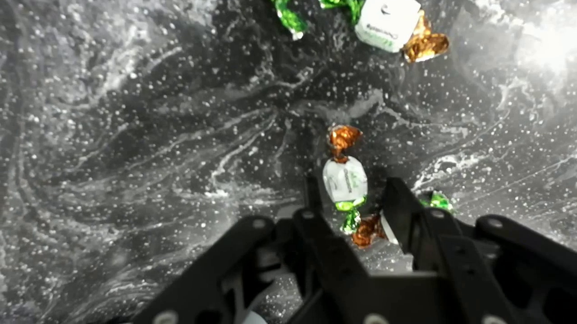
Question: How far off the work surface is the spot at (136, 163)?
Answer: It's 0.0 in up.

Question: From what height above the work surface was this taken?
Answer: The camera is at 5.8 in.

